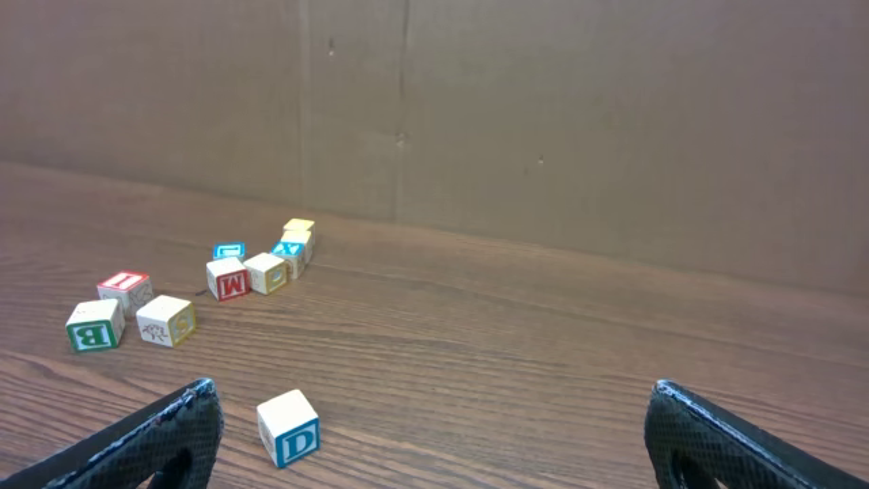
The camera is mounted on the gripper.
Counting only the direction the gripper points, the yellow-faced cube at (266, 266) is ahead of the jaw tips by thirty-two centimetres.
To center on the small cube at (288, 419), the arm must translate left.
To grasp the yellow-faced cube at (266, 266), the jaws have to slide left.
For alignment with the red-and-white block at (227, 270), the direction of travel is left.
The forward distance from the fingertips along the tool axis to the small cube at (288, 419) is thirteen centimetres.
